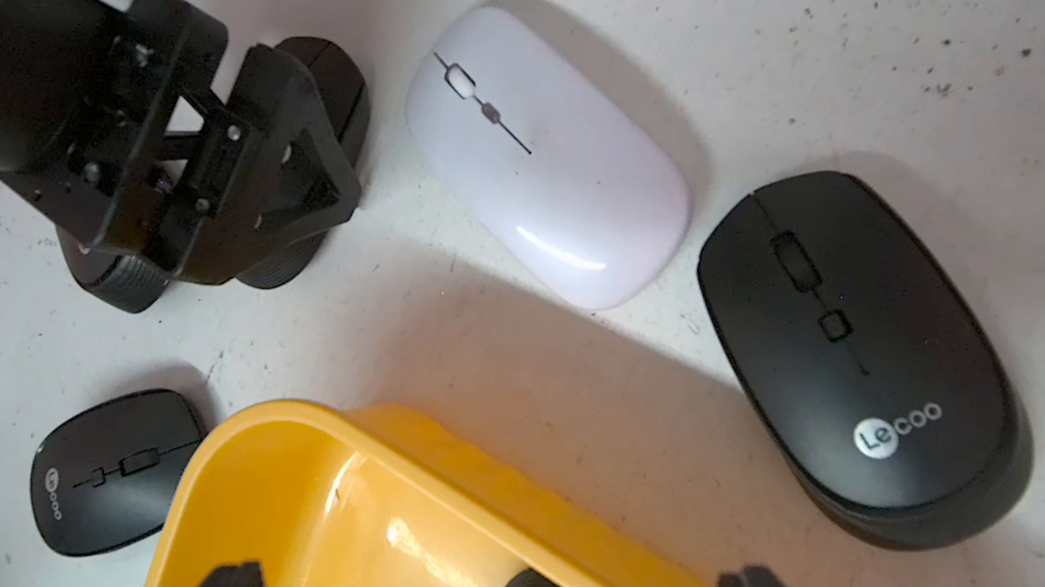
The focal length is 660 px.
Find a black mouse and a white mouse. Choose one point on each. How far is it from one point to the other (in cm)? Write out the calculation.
Black mouse: at (861, 353), depth ≈ 17.0 cm
White mouse: at (530, 143), depth ≈ 22.0 cm
Gap in the image plane ≈ 10.2 cm
Depth gap = 22.0 - 17.0 = 5.0 cm
Total distance = √(gap in the image plane² + depth gap²) = √(10.2² + 5.0²) = 11.4 cm
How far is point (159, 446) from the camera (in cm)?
27.9
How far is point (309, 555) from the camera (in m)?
0.26
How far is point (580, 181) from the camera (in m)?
0.21
